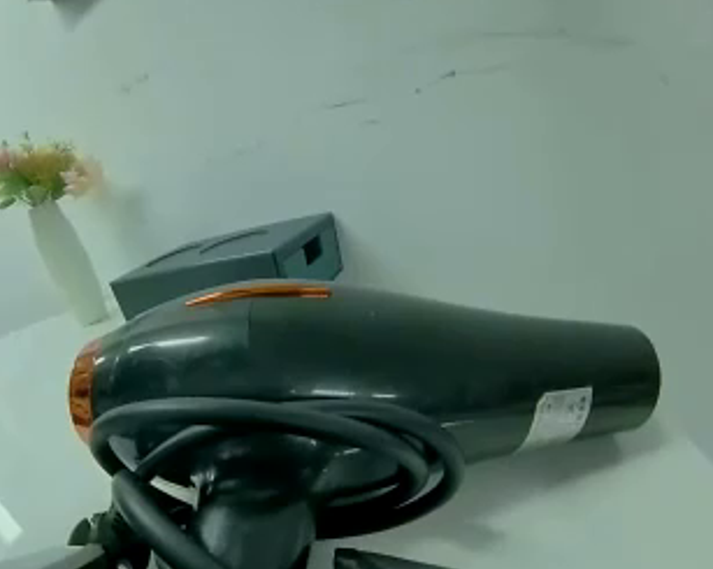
The picture puts the hair dryer seen at (400,370) at a depth of 111 millimeters.
Point (261,505) lies at roughly 83 millimeters from the camera.
Comparing point (193,433) and point (214,61), the more distant object is point (214,61).
For point (15,310) versus point (270,272), the deeper object is point (15,310).
Going straight from point (214,61) to the hair dryer seen at (400,370) covers 442 millimeters.
Of point (217,486) and point (523,298), nearest the camera position is point (217,486).
distance from point (523,298) to point (217,486) is roughly 382 millimeters
